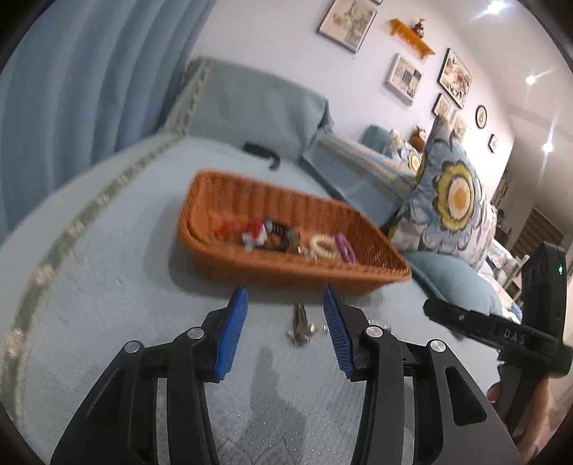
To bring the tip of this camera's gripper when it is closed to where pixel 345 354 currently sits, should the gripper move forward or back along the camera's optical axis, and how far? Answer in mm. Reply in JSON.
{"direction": "back", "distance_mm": 57}

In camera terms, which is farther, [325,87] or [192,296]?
[325,87]

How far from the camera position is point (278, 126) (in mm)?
1043

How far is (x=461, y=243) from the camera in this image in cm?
47.6

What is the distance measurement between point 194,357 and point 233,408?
0.094m

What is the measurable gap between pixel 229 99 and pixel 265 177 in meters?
0.625

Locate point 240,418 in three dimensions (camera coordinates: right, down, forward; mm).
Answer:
(-32, 126, 112)

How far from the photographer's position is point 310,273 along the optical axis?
193 millimetres

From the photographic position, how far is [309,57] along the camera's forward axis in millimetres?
1000

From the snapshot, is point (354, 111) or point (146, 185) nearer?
point (146, 185)

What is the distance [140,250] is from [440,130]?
652mm

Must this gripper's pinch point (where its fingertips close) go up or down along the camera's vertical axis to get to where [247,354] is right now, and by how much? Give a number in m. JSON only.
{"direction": "down", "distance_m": 0.062}

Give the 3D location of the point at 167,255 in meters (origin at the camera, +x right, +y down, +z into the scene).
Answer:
(-0.131, 0.021, 0.219)

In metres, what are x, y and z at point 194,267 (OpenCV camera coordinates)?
(-0.098, 0.033, 0.222)

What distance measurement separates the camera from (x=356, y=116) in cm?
128.3

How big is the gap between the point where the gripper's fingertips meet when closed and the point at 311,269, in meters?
0.066

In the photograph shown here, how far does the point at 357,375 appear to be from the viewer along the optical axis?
0.064 metres

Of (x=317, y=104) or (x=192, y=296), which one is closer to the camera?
(x=192, y=296)

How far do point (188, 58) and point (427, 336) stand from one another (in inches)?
57.80

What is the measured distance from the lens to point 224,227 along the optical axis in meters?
0.276

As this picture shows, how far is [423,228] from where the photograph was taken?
1.493 ft

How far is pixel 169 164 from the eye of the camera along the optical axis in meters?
0.465

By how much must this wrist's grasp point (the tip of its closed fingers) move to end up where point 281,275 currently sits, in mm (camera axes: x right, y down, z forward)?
(-4, 3, 81)

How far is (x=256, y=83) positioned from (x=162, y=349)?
1.203 metres

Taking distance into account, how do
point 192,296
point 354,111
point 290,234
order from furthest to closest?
point 354,111, point 290,234, point 192,296

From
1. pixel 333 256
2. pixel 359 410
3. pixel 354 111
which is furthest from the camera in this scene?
pixel 354 111

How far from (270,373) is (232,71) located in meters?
1.220
